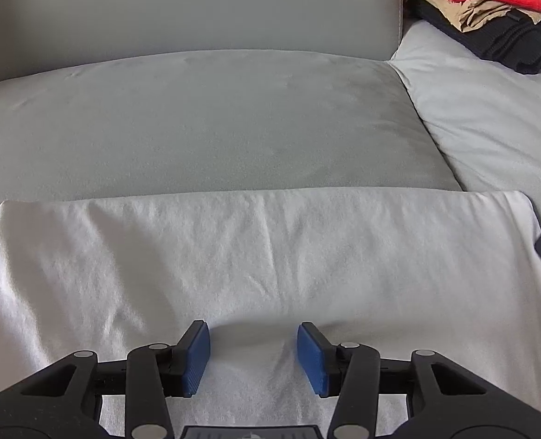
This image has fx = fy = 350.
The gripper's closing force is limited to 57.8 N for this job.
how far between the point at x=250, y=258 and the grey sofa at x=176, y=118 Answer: Straight line: 175 mm.
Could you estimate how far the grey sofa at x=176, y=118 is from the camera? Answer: Depth: 303 mm.
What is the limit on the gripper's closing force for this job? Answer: The closing force is limited to 57.8 N.
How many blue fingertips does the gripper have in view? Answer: There are two blue fingertips.
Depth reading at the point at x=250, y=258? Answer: I'd estimate 198 mm.
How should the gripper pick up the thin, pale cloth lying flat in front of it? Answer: Pinch an edge or fold gently and lift slowly.
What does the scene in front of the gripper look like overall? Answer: A pale, slightly wrinkled cloth is spread over a grey padded surface that looks like a sofa or bed. Some folded fabric in darker and brighter colours sits in the top right corner. The gripper's black arms reach in from the bottom of the view.
